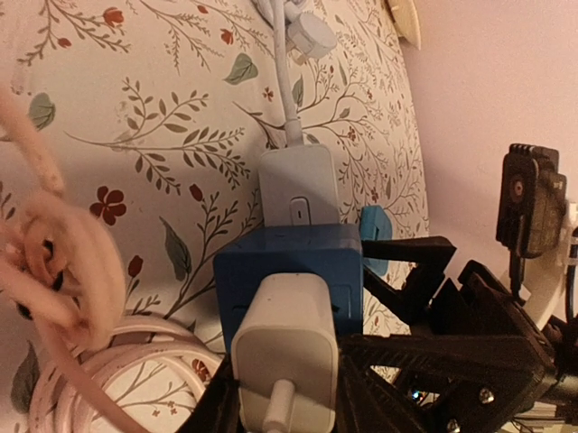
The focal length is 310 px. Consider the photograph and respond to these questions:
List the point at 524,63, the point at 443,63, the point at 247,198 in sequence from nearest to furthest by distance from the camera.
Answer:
the point at 247,198 → the point at 524,63 → the point at 443,63

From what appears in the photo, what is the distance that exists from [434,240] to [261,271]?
0.448ft

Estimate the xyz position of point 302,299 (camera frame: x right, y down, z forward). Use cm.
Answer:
(0.5, 2.5, 8.7)

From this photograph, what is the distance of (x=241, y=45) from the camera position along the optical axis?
0.183 meters

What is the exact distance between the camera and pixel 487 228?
52.2 cm

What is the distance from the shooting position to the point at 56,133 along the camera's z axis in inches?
3.85

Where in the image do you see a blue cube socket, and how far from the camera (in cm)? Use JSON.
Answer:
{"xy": [302, 248], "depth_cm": 11.4}

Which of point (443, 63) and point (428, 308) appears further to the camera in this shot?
point (443, 63)

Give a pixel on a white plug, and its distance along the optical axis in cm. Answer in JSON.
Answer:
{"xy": [284, 353], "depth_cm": 7.1}

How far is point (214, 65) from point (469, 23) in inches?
23.53

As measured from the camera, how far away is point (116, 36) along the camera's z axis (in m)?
0.116

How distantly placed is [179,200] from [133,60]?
0.074 metres

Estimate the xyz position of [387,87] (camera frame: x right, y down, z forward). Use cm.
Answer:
(15.0, -18.6, 41.3)

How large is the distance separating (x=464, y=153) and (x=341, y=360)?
1.908ft

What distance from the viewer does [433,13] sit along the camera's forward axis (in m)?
0.512

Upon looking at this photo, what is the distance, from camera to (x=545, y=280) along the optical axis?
0.393 ft

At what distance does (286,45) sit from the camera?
0.219 m

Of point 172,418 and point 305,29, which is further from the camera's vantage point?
point 305,29

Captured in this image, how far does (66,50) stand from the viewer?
98 millimetres
